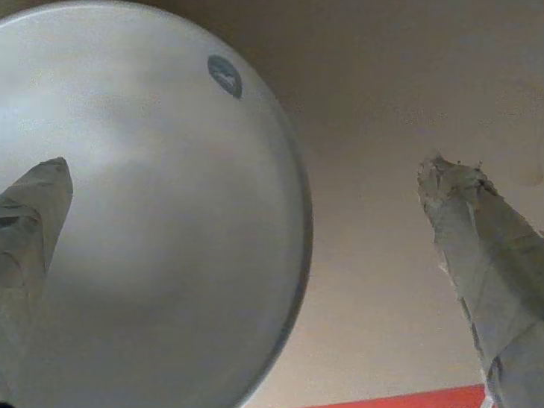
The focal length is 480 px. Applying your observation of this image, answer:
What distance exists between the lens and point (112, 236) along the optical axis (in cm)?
16.1

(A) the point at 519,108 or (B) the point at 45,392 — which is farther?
(A) the point at 519,108

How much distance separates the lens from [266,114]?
13.0 centimetres

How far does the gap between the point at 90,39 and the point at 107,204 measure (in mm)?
56

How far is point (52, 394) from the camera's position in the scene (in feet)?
0.411

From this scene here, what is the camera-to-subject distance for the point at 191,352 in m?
0.136

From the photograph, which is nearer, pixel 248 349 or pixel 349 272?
pixel 248 349

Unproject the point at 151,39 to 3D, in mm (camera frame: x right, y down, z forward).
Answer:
(-35, -48, 135)

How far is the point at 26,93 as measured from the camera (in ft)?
0.462

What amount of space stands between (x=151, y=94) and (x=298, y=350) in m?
0.100

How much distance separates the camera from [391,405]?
0.166 m

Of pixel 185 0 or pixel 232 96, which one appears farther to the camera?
pixel 185 0

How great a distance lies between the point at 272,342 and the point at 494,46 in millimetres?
145

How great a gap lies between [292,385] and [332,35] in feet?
0.437

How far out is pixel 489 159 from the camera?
18.3 centimetres

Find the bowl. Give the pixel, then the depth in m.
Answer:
[149,225], 0.162 m

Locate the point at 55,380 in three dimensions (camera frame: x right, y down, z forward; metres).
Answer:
(-0.062, 0.050, 0.129)

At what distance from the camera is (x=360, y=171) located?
182 mm
